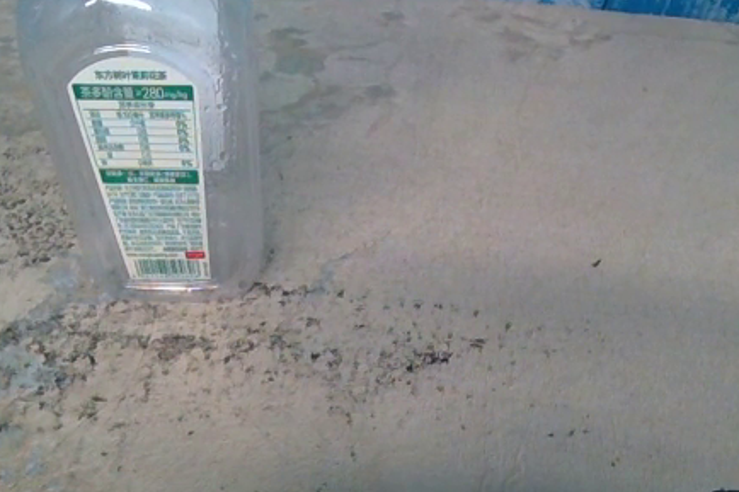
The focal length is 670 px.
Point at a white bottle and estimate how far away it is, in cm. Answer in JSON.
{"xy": [137, 7], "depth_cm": 15.6}
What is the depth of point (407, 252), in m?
0.254
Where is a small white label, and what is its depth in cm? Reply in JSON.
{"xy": [133, 104], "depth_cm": 16.8}
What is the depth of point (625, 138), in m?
0.317
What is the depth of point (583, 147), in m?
0.310
